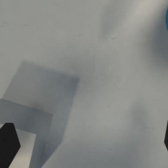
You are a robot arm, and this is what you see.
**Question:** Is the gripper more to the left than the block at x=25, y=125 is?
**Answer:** no

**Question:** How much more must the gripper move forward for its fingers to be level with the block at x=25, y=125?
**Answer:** 3.9 cm

